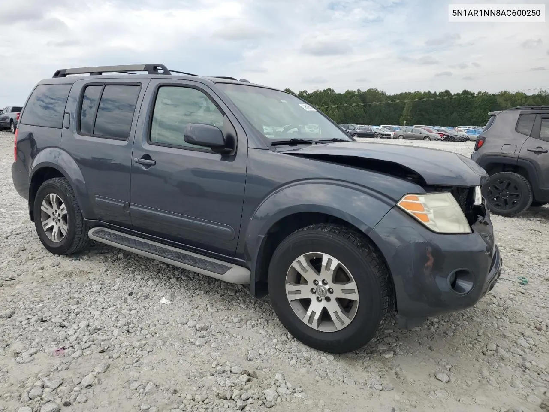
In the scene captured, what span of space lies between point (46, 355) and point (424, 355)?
2.48m

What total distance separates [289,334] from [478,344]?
1.35m

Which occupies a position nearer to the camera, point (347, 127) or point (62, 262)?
point (62, 262)

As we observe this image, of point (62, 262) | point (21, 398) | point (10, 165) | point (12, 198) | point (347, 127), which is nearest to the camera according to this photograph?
point (21, 398)

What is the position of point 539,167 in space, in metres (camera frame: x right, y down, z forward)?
(4.21, -0.61, 6.54)

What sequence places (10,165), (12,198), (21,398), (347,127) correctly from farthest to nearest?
(347,127), (10,165), (12,198), (21,398)

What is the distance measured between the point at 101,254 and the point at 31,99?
1.90 m

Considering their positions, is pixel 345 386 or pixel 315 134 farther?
pixel 315 134

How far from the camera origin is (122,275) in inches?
156

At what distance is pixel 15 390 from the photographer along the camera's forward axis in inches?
90.1

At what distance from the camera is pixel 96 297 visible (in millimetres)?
3484

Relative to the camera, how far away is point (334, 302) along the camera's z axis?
2.64 m

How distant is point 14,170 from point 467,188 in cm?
468

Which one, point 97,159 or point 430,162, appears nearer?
point 430,162

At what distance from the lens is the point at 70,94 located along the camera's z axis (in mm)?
4234

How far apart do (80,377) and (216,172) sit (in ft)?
5.21

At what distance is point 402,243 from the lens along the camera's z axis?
2393 millimetres

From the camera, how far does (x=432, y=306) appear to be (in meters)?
2.42

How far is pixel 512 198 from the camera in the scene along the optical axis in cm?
685

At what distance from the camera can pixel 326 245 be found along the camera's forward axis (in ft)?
8.49

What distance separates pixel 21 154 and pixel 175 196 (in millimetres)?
2447

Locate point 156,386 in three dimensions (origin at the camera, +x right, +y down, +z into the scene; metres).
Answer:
(-0.68, 1.04, 2.38)

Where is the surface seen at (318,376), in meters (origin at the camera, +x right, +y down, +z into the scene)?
(0.27, 1.05, 2.54)
